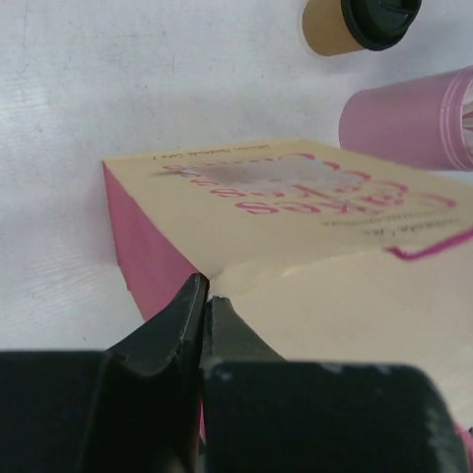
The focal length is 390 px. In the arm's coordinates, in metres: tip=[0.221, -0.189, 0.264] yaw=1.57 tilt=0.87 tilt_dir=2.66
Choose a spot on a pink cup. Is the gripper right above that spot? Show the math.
Pink cup: at (406, 123)
Where the gripper would land: (92, 224)
Offset right in the picture ≈ 0.301 m
Offset up in the picture ≈ 0.103 m
Picture right, in the arm's axes = (cos(yaw), sin(yaw)) = (cos(1.57), sin(1.57)) = (0.001, 1.000)
Picture up, in the arm's axes = (-sin(yaw), cos(yaw)) = (-1.000, 0.001)
Move = offset right · picture right + offset up · picture up = 0.301 · (0.001, 1.000) + 0.103 · (-1.000, 0.001) = (-0.103, 0.301) m
New position = tip + move = (0.221, -0.189) + (-0.103, 0.301) = (0.118, 0.112) m
Length of the move = √((-0.103)² + 0.301²) = 0.318 m
Lined up (within 0.02 m)? 0.318 ≥ 0.02, so no
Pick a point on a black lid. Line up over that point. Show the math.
Black lid: at (377, 24)
Where the gripper would land: (92, 224)
Offset right in the picture ≈ 0.241 m
Offset up in the picture ≈ 0.187 m
Picture right, in the arm's axes = (cos(yaw), sin(yaw)) = (cos(1.57), sin(1.57)) = (0.001, 1.000)
Picture up, in the arm's axes = (-sin(yaw), cos(yaw)) = (-1.000, 0.001)
Move = offset right · picture right + offset up · picture up = 0.241 · (0.001, 1.000) + 0.187 · (-1.000, 0.001) = (-0.187, 0.241) m
New position = tip + move = (0.221, -0.189) + (-0.187, 0.241) = (0.034, 0.052) m
Length of the move = √((-0.187)² + 0.241²) = 0.305 m
Lined up to begin with (within 0.02 m)? 0.305 ≥ 0.02, so no
